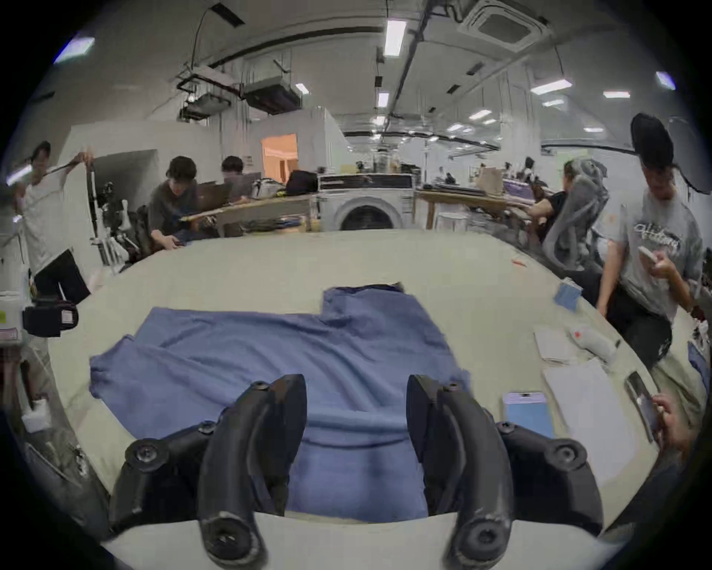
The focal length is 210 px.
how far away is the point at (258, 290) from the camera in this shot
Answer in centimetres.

Around 48 cm

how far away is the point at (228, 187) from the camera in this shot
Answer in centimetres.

Around 127 cm

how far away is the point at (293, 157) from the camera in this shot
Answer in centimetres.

Around 524 cm

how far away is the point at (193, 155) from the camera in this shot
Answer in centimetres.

Around 362 cm

